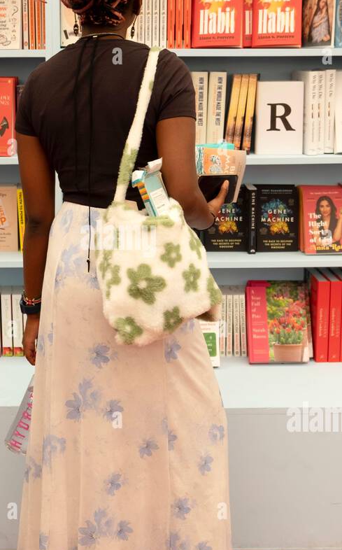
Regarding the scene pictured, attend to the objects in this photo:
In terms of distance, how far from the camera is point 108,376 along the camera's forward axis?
2090 millimetres

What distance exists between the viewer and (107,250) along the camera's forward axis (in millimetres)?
1915

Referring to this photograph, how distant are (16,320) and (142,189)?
4.48ft

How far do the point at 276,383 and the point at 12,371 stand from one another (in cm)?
84

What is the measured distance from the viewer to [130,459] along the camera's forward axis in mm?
2158

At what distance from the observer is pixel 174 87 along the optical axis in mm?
1959

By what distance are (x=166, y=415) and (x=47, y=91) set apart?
2.47ft

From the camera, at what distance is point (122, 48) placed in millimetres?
1986

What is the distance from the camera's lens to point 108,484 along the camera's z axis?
7.08 feet

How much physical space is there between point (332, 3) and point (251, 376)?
1.20 m

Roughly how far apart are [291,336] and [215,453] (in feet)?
3.55

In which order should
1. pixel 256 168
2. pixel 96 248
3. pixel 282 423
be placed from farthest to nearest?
1. pixel 256 168
2. pixel 282 423
3. pixel 96 248

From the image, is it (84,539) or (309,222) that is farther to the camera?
(309,222)

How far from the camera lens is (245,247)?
3221 millimetres

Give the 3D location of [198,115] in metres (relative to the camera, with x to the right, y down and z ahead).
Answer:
(0.09, -0.51, 3.07)

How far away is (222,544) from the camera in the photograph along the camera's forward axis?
2.25 metres

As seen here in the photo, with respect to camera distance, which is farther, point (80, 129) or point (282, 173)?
point (282, 173)

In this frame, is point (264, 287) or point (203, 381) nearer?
point (203, 381)

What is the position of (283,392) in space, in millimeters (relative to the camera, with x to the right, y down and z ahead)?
(340, 357, 2925)

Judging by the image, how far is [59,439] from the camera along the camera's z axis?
2.17m

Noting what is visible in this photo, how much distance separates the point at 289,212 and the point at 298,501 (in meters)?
0.95

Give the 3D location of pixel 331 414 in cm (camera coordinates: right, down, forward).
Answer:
(47, 41, 282)

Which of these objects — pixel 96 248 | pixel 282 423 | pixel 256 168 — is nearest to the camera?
pixel 96 248
